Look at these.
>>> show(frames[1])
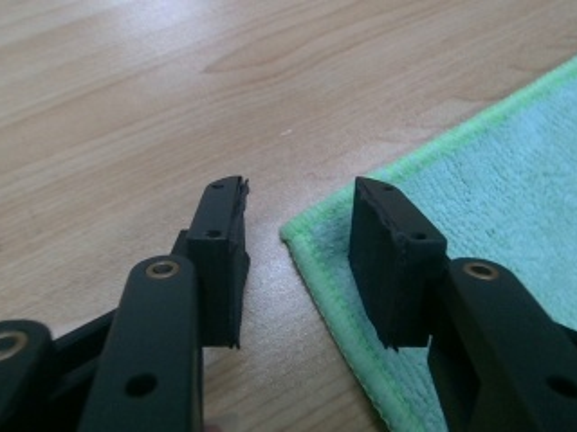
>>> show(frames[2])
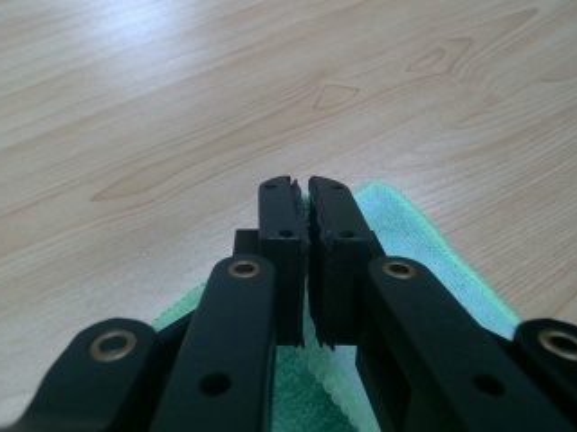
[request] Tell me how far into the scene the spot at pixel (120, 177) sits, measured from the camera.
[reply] Roughly 18.4 cm from the viewpoint.
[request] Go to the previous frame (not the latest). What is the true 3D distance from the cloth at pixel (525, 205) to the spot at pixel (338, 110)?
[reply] It comes to 6.7 cm.
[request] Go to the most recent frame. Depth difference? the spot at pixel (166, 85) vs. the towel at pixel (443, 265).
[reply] It's 3.1 cm deeper.
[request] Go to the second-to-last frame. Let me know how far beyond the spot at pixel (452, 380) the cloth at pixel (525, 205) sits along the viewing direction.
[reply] Estimated 5.6 cm.
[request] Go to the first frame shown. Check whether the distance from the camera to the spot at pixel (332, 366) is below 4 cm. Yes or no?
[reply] No
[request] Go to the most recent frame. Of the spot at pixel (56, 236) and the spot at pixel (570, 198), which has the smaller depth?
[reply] That would be the spot at pixel (56, 236).
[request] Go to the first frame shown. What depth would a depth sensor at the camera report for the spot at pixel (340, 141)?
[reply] Roughly 13.0 cm from the viewpoint.
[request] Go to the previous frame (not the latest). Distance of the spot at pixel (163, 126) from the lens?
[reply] About 12.8 cm from the camera.
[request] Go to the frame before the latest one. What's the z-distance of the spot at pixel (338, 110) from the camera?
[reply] It's roughly 13.6 cm from the lens.
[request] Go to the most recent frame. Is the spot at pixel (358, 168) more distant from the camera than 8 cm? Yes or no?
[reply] Yes
